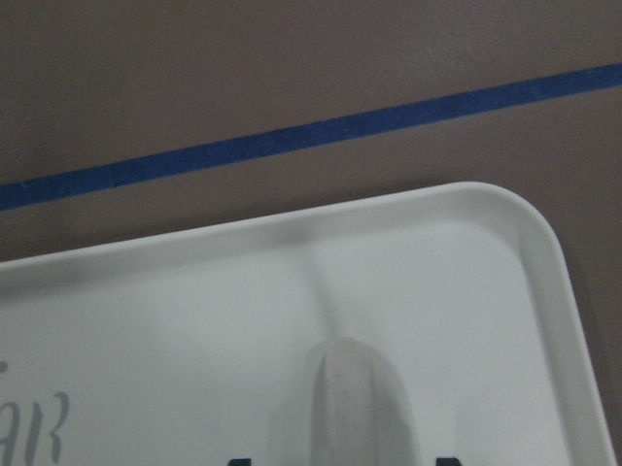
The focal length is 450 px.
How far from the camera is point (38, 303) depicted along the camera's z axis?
0.547ft

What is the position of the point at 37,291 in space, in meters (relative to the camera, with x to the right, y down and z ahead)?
(-0.101, 0.021, 0.167)

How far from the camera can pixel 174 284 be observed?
0.170 meters

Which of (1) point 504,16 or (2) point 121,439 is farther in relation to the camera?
(1) point 504,16

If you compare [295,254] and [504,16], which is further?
[504,16]

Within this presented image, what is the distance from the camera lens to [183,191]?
0.177m

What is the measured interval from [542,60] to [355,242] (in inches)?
4.45

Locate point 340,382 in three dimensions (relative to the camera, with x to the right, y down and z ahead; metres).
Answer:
(0.011, 0.054, 0.166)

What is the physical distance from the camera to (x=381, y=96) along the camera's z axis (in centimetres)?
18.6

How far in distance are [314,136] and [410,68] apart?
50mm

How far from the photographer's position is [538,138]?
186 millimetres

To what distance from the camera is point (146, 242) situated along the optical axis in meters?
0.163

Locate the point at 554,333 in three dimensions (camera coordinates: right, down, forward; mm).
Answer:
(91, 37, 169)

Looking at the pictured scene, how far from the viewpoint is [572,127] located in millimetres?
187

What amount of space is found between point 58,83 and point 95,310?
94mm

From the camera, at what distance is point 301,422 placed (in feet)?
0.537

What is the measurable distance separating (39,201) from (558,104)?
213 millimetres

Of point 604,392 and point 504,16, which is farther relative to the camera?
point 504,16

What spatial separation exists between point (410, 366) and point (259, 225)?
3.02 inches

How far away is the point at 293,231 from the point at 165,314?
56 millimetres

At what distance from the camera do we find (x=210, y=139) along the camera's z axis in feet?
0.594
